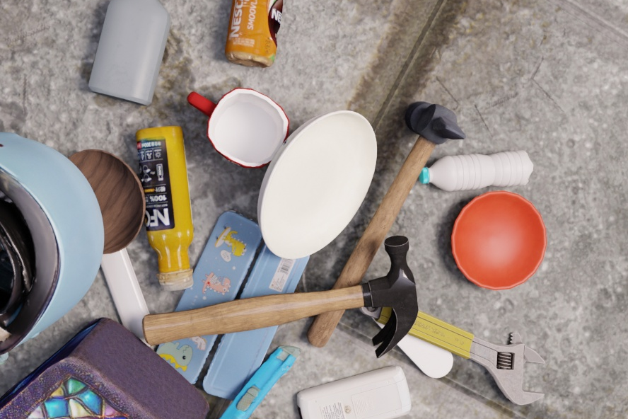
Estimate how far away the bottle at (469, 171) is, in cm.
79.9
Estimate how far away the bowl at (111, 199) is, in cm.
73.9
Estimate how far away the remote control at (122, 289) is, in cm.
76.5
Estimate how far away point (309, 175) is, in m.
0.717
